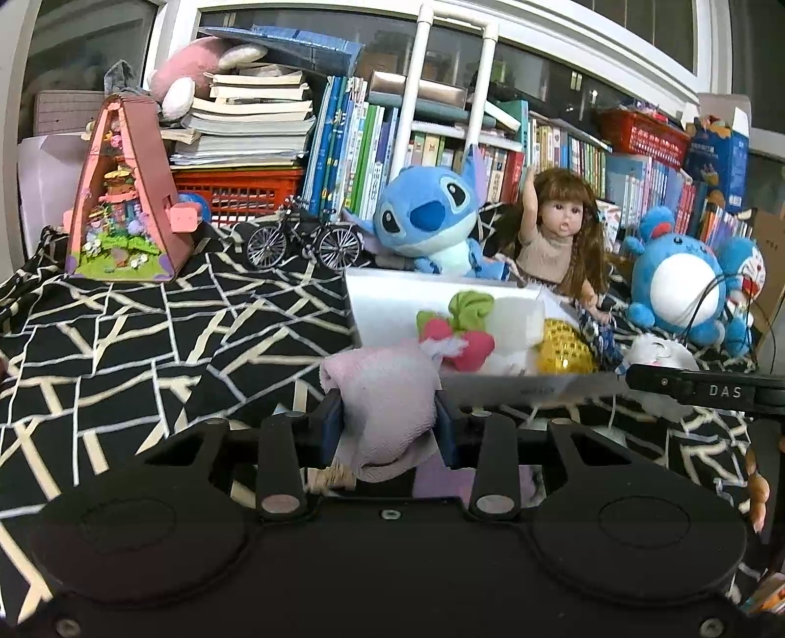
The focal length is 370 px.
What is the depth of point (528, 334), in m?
0.369
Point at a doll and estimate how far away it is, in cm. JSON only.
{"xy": [552, 238], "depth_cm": 53.9}
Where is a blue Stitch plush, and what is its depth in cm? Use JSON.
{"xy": [423, 220], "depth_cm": 47.4}
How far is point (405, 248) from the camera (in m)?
0.511
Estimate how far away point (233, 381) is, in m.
0.277
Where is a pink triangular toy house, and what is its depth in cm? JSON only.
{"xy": [129, 226], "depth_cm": 38.3}
